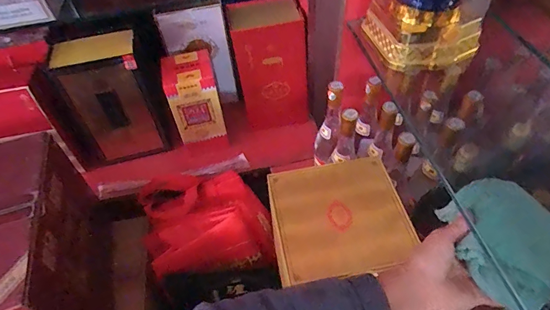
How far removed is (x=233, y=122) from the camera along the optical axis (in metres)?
1.06

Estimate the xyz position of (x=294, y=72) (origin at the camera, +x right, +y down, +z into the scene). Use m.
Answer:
(0.047, -0.203, 0.933)

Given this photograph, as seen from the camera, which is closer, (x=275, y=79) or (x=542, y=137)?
(x=542, y=137)

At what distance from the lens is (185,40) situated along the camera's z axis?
0.95 m

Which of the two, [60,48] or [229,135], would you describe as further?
[229,135]

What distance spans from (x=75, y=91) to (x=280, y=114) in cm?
48.8

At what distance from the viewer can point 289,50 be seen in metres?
0.89

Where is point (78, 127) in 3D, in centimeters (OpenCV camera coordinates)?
(-46.3, -6.5, 88.8)

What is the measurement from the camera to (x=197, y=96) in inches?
33.61

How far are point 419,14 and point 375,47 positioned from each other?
80 millimetres

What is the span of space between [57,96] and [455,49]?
76.5cm

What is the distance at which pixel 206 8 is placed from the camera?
2.843 ft

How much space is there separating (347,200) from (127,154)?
2.087ft

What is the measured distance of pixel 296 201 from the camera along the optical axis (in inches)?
23.30

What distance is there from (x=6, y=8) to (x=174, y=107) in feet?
1.14

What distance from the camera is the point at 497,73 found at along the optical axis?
2.441 ft

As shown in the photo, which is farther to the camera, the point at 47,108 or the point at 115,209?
the point at 115,209

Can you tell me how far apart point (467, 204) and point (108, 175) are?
848 mm

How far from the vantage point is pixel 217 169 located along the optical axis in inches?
36.93

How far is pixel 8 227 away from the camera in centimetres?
58.9

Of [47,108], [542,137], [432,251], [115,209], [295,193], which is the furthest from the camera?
[115,209]

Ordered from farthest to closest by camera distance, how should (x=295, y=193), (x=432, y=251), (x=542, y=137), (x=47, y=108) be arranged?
(x=47, y=108) > (x=542, y=137) > (x=295, y=193) > (x=432, y=251)

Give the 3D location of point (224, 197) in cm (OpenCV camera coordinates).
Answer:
(-11.5, 9.7, 86.2)
